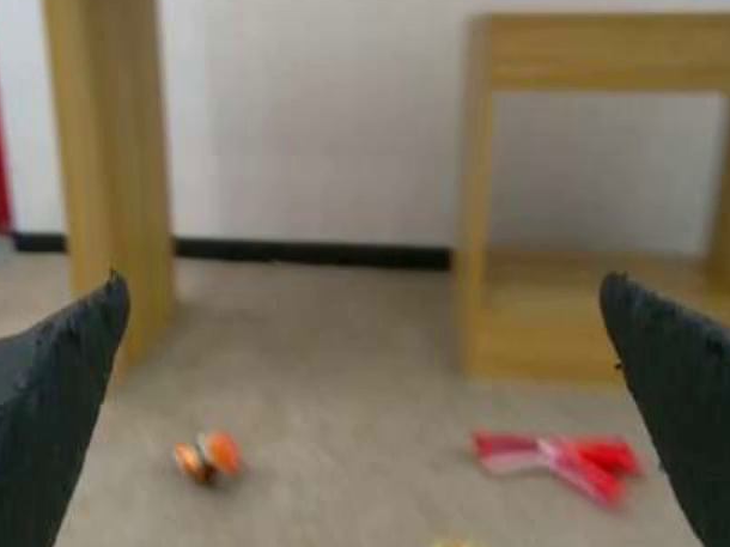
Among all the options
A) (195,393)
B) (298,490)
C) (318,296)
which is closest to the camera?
(298,490)

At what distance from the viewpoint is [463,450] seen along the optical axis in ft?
2.967

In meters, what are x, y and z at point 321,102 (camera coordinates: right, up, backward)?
(-0.116, 0.329, -1.498)

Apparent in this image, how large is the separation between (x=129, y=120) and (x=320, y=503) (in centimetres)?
65.4

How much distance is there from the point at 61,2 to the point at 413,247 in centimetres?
95.6

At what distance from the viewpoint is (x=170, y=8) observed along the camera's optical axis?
1462mm

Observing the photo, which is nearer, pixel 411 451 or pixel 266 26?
pixel 411 451

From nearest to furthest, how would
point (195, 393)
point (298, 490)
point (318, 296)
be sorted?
point (298, 490), point (195, 393), point (318, 296)

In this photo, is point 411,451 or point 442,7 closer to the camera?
point 411,451

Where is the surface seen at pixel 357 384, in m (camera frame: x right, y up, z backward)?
(-0.017, -0.151, -1.059)

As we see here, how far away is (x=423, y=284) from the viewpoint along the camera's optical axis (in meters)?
1.475

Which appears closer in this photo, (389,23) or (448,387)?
(448,387)

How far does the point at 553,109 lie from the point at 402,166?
37.6 centimetres

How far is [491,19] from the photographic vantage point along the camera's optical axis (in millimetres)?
961

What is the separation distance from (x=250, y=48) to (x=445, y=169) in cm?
54.8

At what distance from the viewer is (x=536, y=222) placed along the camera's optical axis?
4.974ft

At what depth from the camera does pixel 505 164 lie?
4.885 feet

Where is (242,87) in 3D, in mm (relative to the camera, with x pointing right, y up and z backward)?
(-321, 361, -1499)

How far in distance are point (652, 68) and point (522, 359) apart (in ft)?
1.354

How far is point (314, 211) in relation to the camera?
5.093 ft

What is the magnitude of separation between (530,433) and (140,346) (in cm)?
75.4

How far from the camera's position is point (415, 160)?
151.5cm

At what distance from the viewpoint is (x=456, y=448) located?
91.0cm
